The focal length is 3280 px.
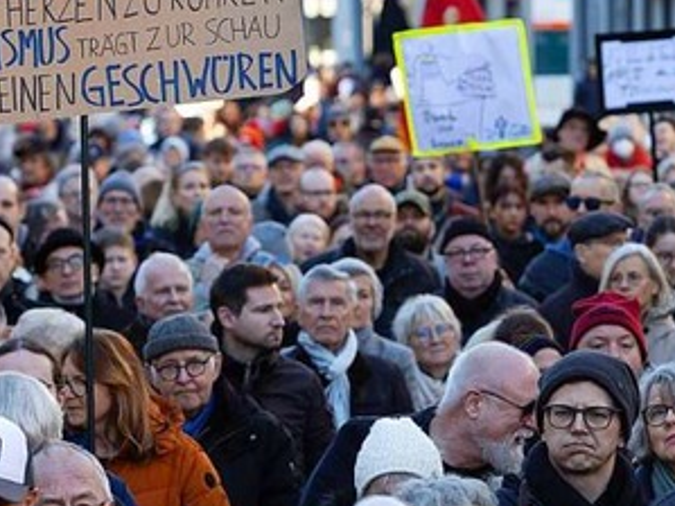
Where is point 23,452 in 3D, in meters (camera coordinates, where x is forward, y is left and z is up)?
(7.67, 0.73, -0.47)

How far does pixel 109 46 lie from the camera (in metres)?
9.42

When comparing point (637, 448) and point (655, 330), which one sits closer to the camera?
point (637, 448)

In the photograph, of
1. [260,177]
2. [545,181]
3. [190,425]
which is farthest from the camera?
[260,177]

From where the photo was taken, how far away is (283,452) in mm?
10385

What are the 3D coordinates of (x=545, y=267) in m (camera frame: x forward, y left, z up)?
(15.53, -0.99, -0.07)

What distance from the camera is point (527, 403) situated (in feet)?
30.3

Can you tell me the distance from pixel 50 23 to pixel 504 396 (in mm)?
1697

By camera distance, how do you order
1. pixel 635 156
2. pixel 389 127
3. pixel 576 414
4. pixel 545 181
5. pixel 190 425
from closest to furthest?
pixel 576 414
pixel 190 425
pixel 545 181
pixel 635 156
pixel 389 127

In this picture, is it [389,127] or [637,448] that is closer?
[637,448]

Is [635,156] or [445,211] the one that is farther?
[635,156]

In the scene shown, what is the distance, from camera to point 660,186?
1623 cm

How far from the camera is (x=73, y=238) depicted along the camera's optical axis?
13.7 meters

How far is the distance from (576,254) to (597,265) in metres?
0.22

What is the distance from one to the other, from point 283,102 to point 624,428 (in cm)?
3015

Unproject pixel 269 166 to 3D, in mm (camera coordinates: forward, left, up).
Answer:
(20642, 425, 546)

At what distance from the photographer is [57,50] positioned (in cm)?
946

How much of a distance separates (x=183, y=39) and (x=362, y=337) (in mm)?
3282

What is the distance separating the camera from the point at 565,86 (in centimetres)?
3876

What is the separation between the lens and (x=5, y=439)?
300 inches

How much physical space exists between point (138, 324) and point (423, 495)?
524 cm

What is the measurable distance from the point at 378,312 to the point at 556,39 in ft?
97.5

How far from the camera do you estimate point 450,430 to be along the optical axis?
927cm
